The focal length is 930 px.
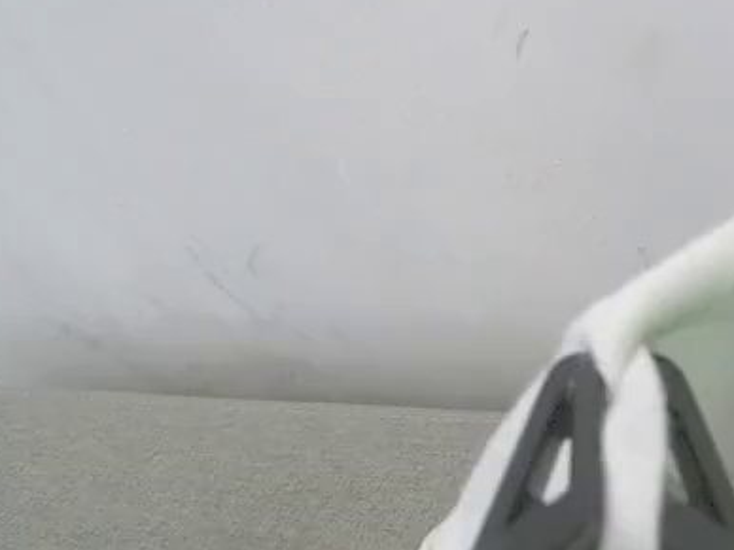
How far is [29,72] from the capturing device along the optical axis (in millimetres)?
503

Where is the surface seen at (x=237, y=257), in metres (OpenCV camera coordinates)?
(-0.069, -0.009, 0.559)

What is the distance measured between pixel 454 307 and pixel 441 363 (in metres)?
0.058

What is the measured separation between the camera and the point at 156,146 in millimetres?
508

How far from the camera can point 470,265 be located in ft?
1.595

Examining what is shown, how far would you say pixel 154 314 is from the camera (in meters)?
0.646

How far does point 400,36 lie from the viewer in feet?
1.280

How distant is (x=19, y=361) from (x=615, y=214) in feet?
1.684

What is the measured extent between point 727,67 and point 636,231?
0.345 ft

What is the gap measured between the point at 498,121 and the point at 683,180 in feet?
0.275

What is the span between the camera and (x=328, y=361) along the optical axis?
0.614 m

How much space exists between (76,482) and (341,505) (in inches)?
5.50

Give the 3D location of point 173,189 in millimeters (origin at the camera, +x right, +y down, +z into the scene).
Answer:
(-98, -45, 532)

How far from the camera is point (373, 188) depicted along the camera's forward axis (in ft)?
1.540

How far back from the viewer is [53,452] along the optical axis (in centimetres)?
50.1

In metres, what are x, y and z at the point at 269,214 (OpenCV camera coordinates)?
(-0.049, -0.031, 0.519)

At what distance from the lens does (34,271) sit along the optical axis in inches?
25.88
